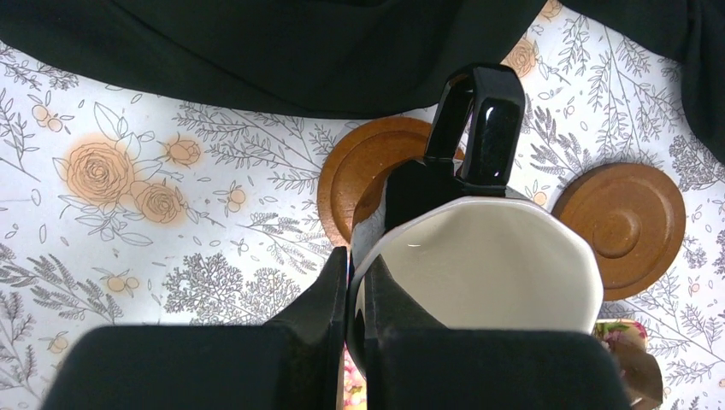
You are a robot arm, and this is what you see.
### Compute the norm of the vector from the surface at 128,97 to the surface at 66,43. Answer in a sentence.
The straight-line distance between the surface at 128,97 and the surface at 66,43 is 39 millimetres.

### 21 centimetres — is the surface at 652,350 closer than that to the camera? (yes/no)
no

